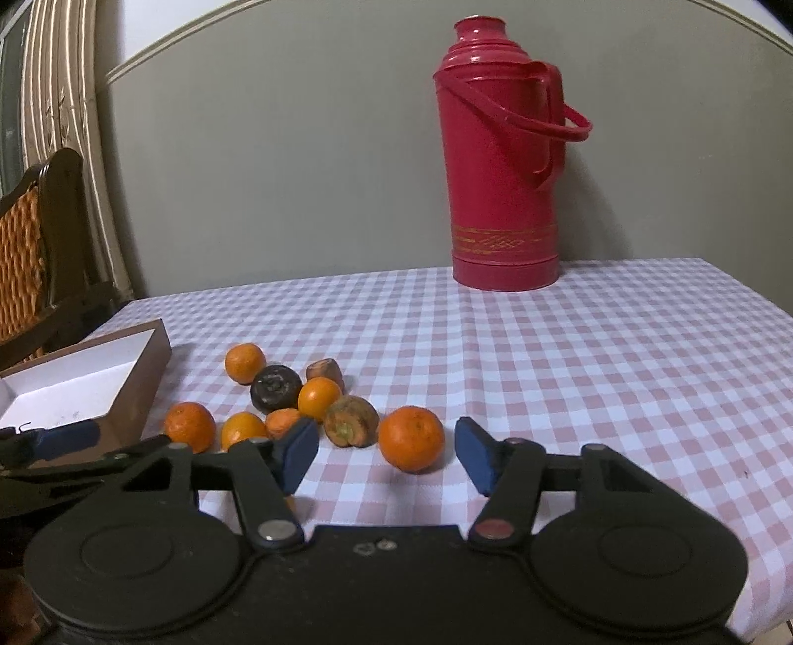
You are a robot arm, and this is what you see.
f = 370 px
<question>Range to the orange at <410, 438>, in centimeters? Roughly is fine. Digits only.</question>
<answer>20</answer>
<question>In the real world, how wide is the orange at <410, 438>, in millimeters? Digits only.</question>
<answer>39</answer>
